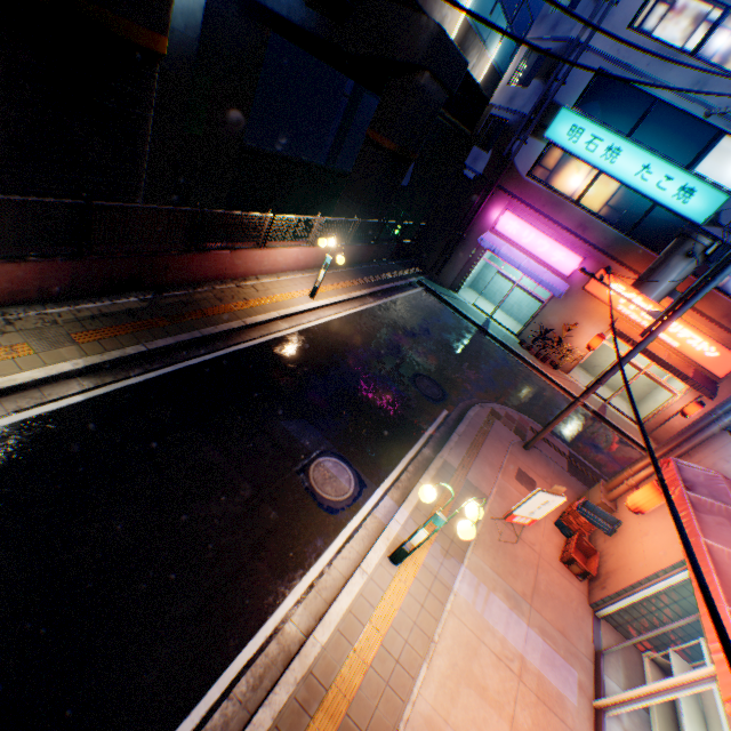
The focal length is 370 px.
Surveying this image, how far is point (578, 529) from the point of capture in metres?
9.50

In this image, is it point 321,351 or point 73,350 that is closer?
point 73,350

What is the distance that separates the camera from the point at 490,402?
45.6ft

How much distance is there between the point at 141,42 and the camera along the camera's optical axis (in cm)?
734

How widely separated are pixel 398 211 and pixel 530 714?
49.0m

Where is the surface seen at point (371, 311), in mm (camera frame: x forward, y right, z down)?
(15117, 260, -2244)

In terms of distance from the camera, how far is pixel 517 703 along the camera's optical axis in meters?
6.03

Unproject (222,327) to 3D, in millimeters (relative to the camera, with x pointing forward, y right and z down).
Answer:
(9648, -3784, -1010)

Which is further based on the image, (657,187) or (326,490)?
(657,187)

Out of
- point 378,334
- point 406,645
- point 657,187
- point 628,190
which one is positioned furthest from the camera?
point 628,190

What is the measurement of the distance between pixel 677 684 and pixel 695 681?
281 mm

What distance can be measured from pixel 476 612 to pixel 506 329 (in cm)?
1671

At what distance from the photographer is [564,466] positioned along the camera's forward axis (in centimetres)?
1248

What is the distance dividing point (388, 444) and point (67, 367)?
7.03m

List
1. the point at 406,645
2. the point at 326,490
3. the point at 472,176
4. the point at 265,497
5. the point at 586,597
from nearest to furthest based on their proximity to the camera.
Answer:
the point at 406,645
the point at 265,497
the point at 326,490
the point at 586,597
the point at 472,176

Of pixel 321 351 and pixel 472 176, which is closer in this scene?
pixel 321 351

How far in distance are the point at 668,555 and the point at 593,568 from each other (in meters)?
1.85

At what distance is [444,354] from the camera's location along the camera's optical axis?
15.2 m

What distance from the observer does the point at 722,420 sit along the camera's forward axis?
8.34 m

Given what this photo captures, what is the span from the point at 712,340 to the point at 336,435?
59.1 feet

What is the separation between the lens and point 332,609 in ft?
19.0

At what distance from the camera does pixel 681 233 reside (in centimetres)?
865

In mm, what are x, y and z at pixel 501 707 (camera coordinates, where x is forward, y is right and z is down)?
(5859, 2188, 5484)
